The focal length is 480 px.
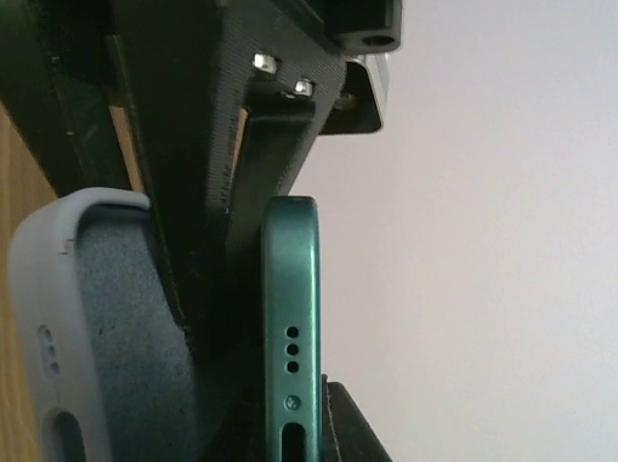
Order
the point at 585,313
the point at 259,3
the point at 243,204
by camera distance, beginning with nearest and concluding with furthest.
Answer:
the point at 259,3
the point at 243,204
the point at 585,313

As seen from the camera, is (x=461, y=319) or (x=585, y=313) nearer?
(x=585, y=313)

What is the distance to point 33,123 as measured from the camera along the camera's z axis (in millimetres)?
86

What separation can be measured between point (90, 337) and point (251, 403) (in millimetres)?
30

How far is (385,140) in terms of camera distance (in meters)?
0.525

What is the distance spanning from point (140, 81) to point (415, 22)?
0.506 meters

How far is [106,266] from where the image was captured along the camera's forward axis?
73 millimetres

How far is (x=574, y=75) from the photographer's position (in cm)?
45.7

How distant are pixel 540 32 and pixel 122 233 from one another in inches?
19.92

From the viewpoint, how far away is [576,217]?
17.70 inches

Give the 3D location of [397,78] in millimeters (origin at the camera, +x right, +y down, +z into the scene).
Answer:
(95, -165, 524)

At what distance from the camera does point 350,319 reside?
1.734ft

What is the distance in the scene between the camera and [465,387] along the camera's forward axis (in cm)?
47.8

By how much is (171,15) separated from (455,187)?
1.495ft

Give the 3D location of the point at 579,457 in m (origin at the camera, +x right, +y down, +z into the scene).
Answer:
(0.249, 0.209, 0.436)

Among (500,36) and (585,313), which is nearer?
(585,313)

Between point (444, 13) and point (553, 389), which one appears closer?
point (553, 389)

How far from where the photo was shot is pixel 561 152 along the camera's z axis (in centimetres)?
45.7

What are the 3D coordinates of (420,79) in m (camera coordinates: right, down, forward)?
(0.118, -0.161, 0.514)

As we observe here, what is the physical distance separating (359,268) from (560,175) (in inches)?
8.50

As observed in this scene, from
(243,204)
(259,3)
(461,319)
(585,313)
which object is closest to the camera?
(259,3)

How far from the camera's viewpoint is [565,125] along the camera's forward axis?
0.458 metres

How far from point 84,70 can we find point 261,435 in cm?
7.2
